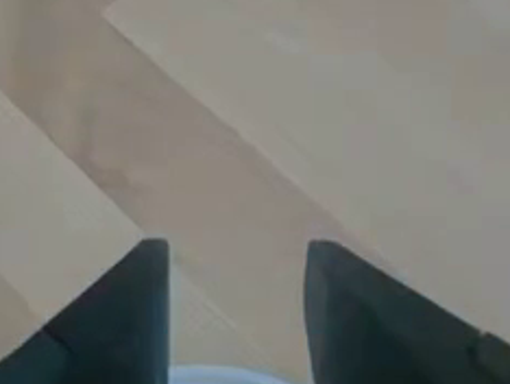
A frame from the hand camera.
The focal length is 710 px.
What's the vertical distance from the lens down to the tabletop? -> The camera is at 23.3 cm.
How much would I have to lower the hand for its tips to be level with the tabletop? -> The tips are 12.3 cm up.
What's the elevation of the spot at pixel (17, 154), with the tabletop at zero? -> Its height is 0.0 cm.
